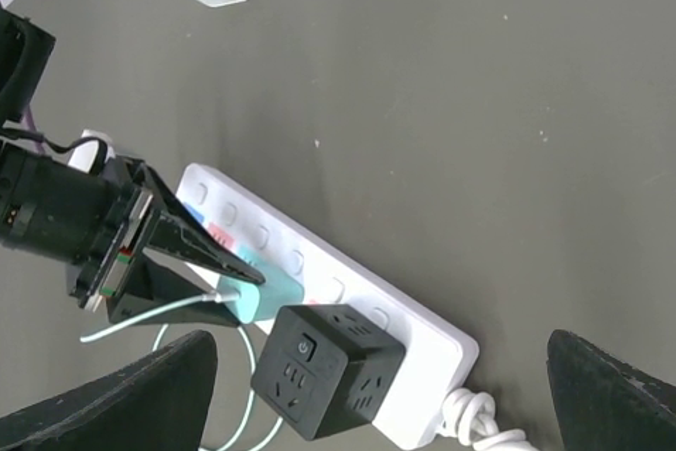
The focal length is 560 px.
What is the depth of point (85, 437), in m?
0.086
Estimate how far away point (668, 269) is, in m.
0.299
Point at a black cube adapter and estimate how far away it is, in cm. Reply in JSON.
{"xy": [327, 368], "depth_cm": 30.7}
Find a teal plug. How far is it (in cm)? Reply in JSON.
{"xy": [260, 303], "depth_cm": 36.3}
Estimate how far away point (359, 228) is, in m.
0.412
